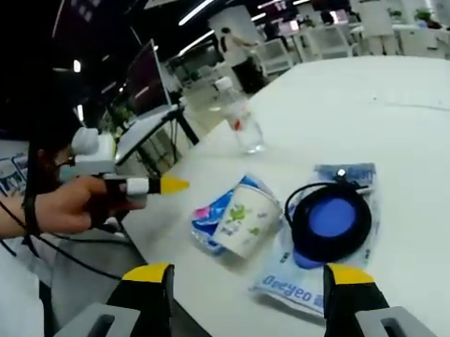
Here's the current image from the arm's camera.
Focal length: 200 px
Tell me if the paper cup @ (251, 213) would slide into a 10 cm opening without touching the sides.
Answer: Yes
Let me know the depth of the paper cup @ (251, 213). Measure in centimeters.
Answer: I'd estimate 23.9 cm.
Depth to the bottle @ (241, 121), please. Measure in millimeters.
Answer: It's about 401 mm away.
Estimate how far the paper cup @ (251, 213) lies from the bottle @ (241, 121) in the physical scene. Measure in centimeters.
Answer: They're about 22.5 cm apart.
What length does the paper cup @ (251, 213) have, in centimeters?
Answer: I'd put the paper cup @ (251, 213) at 8.5 cm.
